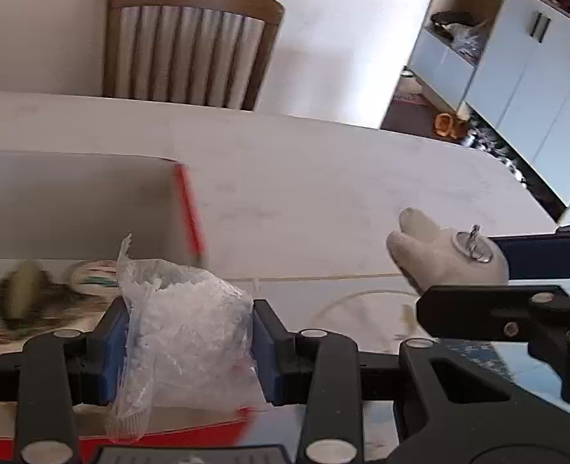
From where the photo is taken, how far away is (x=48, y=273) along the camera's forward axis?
1.199 ft

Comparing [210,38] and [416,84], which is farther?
[416,84]

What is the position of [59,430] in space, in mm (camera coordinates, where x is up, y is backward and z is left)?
(-31, -63, 32)

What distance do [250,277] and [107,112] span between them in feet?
0.969

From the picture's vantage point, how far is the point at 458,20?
9.504 feet

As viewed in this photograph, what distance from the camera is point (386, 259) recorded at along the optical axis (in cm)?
51.9

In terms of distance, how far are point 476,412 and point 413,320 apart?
40.7 centimetres

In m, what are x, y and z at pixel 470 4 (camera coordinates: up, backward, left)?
(1.512, -2.929, -1.354)

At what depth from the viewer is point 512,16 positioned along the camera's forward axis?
2304 mm

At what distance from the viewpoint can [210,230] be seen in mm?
470

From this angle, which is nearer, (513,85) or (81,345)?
(81,345)

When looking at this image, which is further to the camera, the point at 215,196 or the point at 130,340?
the point at 215,196

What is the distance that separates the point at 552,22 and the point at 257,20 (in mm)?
1821

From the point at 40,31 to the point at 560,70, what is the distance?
91.06 inches

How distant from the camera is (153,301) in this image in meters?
0.140

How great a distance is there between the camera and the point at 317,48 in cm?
136.5

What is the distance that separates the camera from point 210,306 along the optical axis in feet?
0.471

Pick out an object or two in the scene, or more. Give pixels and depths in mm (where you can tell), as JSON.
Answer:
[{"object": "marble table", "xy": [324, 164], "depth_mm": 619}, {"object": "open red box", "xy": [187, 202], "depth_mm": 321}, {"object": "wooden chair", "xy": [191, 41], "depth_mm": 1154}, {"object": "clear crinkled plastic bag", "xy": [187, 332]}]
